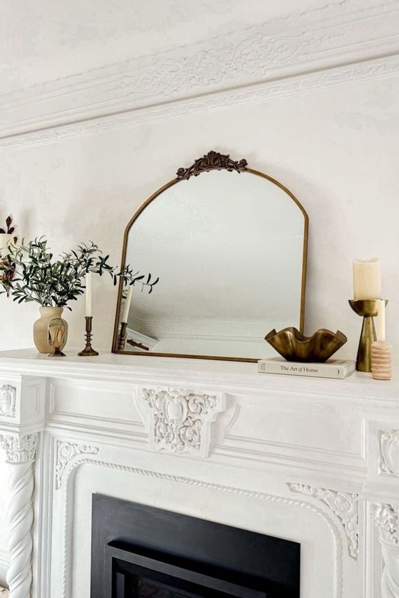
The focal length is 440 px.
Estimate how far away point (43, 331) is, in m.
1.804
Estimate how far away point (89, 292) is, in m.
1.725
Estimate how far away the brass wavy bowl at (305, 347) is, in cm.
129.0
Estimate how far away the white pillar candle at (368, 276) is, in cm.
130.1
